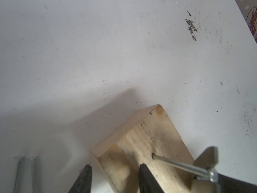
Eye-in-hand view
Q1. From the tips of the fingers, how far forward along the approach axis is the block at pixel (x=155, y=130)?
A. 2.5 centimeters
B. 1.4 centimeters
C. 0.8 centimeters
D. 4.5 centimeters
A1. A. 2.5 centimeters

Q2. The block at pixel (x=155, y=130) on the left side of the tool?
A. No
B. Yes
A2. A. No

